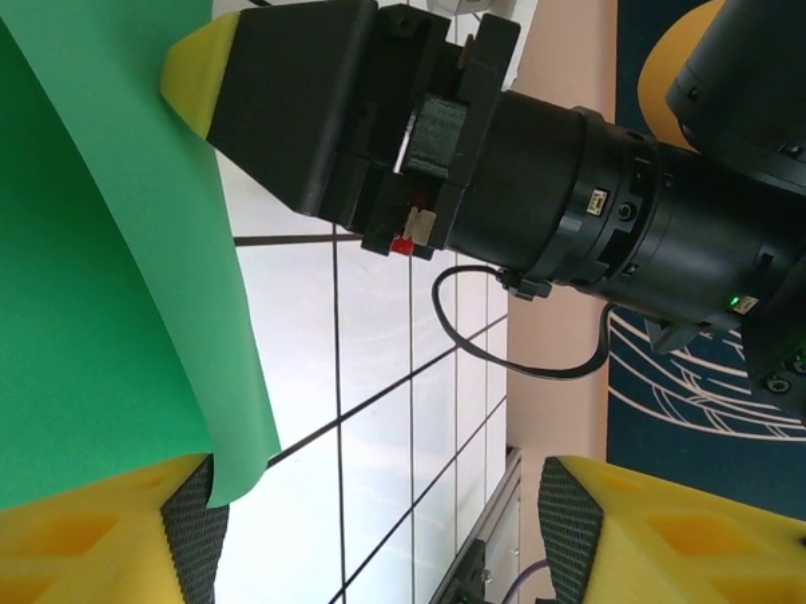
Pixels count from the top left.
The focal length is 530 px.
Centering the tool tip on the green sheet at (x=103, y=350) calls for a sideways translation of 9 centimetres to the left.
The forward distance from the fingertips along the gripper's pointing direction to the green sheet is 7 centimetres.
